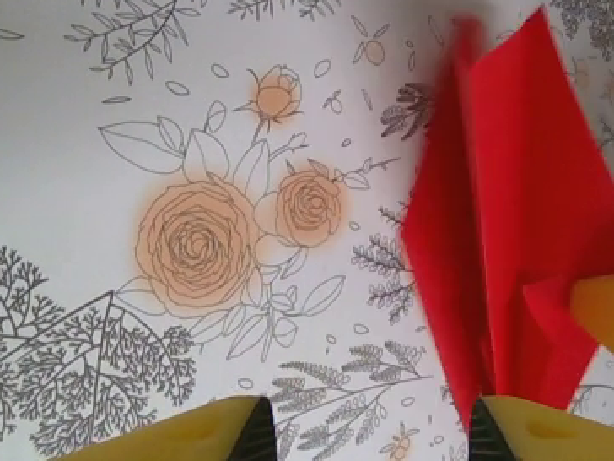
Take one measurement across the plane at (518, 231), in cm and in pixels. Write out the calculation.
Real size ≈ 15.5 cm
Edges: (455, 33), (571, 395)
Apparent size = √((571 − 455)² + (395 − 33)²) = 380 px
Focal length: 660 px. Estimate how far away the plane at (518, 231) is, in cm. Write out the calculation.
Distance = focal length × real size ÷ apparent size = 660 × 15.5 ÷ 380 = 26.9 cm
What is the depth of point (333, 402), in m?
0.227
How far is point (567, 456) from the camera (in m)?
0.070
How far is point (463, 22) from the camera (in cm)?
27.8
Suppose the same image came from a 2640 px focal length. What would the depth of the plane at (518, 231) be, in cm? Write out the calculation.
Distance = focal length × real size ÷ apparent size = 2640 × 15.5 ÷ 380 = 107.7 cm
